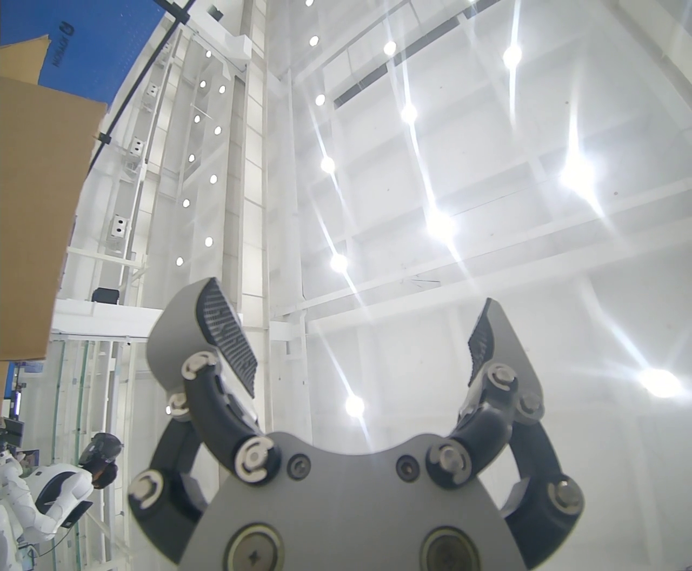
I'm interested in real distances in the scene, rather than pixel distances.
distance the spot at pixel (544, 123) to the spot at pixel (284, 129) - 25.0 ft.
greater camera distance (the spot at pixel (284, 129), the spot at pixel (544, 123)) - The spot at pixel (284, 129).
Distance (the spot at pixel (272, 101), the spot at pixel (111, 174)) - 20.1 ft.
